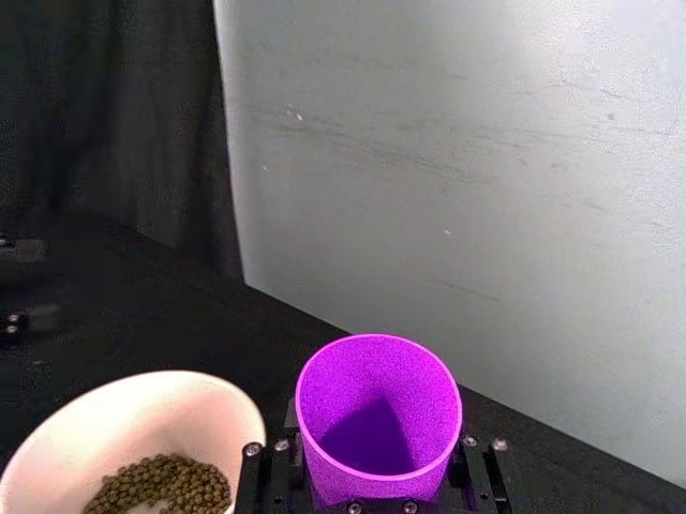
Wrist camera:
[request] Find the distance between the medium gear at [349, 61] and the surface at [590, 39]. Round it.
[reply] no medium gear visible
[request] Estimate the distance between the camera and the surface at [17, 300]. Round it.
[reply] 50 cm
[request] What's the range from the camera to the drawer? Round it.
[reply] not in frame
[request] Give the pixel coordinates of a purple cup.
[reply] [378, 421]
